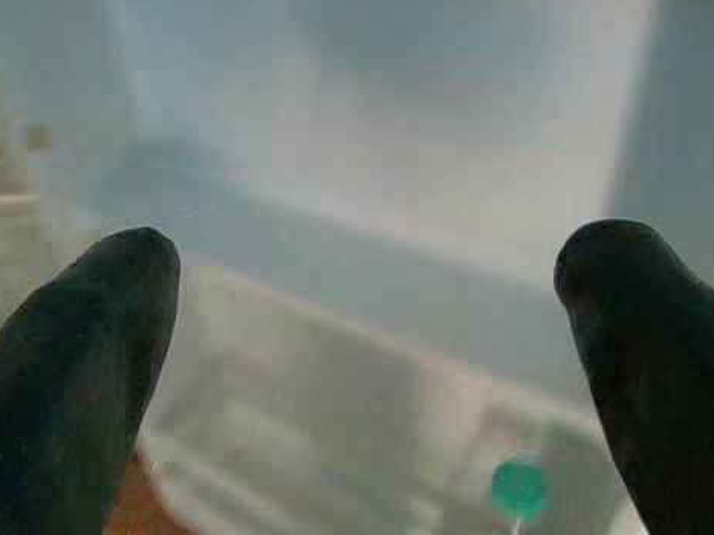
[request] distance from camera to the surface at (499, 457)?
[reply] 40.2 centimetres.
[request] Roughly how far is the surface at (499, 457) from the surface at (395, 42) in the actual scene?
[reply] 26.4 centimetres.
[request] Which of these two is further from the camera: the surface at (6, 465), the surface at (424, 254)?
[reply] The surface at (424, 254).
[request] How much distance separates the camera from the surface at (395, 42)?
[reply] 27.1 centimetres.
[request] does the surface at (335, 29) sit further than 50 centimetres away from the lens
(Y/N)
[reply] N.
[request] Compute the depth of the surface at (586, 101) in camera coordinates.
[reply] 24.7 centimetres.
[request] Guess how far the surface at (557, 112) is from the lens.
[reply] 25.5 centimetres.
